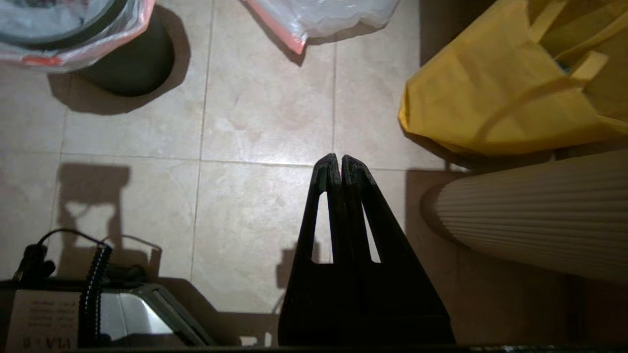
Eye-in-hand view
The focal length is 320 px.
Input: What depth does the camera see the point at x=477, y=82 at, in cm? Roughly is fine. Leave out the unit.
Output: 52
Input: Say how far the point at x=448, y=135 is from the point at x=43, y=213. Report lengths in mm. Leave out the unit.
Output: 874
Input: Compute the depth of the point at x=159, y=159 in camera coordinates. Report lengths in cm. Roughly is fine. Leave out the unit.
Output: 71
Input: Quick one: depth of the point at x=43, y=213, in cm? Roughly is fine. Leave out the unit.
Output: 68
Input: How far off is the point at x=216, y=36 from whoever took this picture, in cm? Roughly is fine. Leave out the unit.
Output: 75
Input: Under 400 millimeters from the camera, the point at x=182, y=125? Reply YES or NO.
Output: NO.
